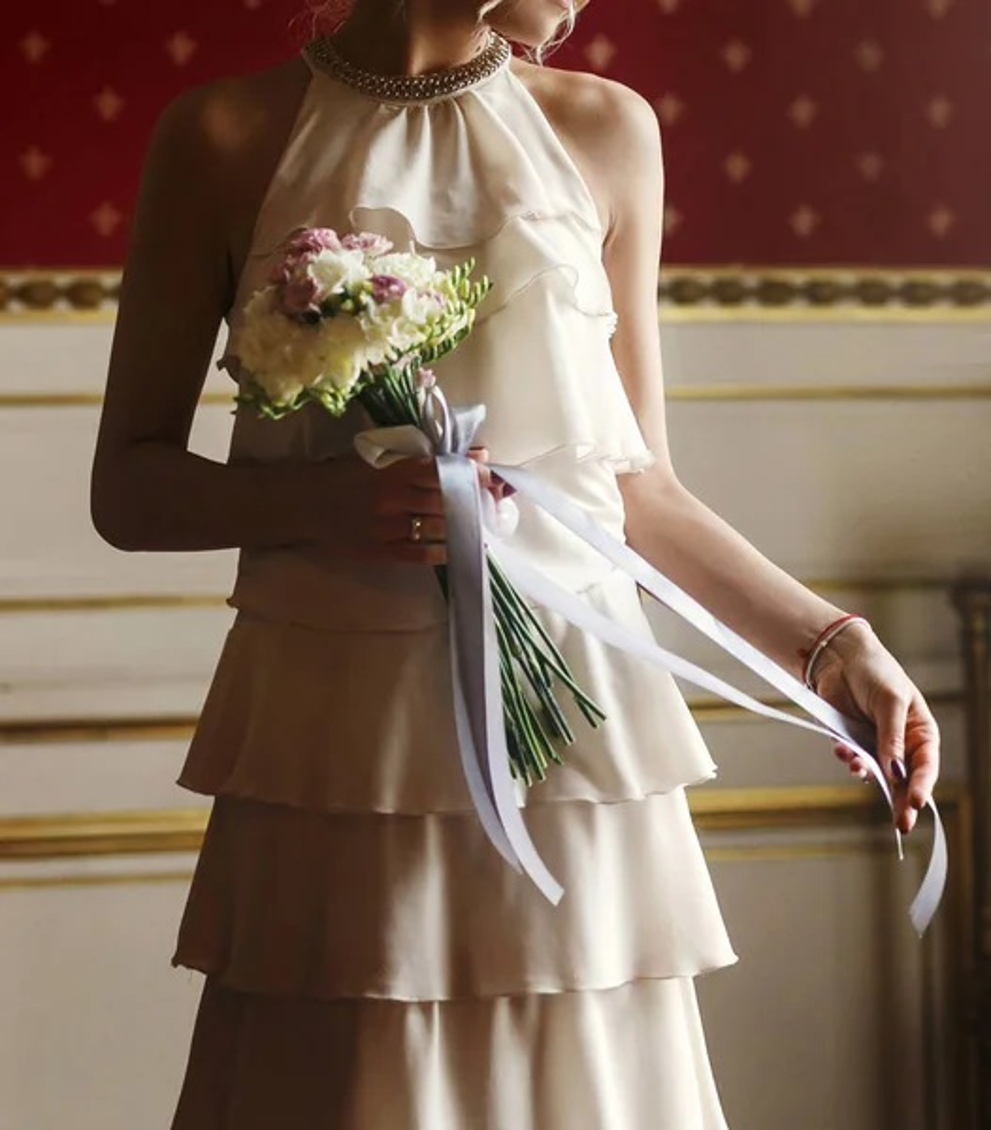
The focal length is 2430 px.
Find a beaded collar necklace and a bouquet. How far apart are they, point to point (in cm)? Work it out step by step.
Beaded collar necklace: pixel (411, 83), depth ≈ 185.9 cm
Bouquet: pixel (385, 368), depth ≈ 165.0 cm
Offset in the image plane ≈ 23.5 cm
Depth offset = 185.9 − 165.0 = 20.9 cm
Distance = √(offset in the image plane² + depth offset²) = √(23.5² + 20.9²) = 31.4 cm
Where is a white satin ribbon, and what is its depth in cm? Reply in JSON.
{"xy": [530, 581], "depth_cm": 169.2}
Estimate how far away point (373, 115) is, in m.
1.851
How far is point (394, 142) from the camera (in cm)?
183.1
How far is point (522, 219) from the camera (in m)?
1.792
